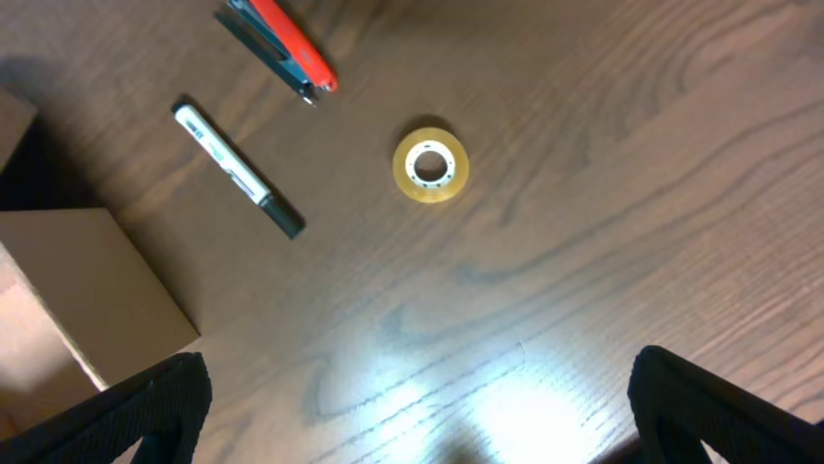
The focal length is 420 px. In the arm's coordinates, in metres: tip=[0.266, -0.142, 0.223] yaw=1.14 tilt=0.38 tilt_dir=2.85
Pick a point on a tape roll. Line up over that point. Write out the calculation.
Tape roll: at (430, 139)
Going straight down, the gripper lands at: (425, 258)
Offset right in the image: about 0.003 m
Offset up in the image: about 0.091 m
Image right, in the arm's axes = (cos(yaw), sin(yaw)) = (cos(1.14), sin(1.14)) = (0.418, 0.909)
Image up, in the arm's axes = (-sin(yaw), cos(yaw)) = (-0.909, 0.418)
Move = offset right * image right + offset up * image up = 0.003 * (0.418, 0.909) + 0.091 * (-0.909, 0.418) = (-0.081, 0.041) m
Target = tip + move = (0.266, -0.142) + (-0.081, 0.041) = (0.185, -0.101) m
Length of the move = sqrt((-0.081)^2 + 0.041^2) = 0.091 m
Lined up before the move (within 0.02 m)? 0.091 >= 0.02, so no
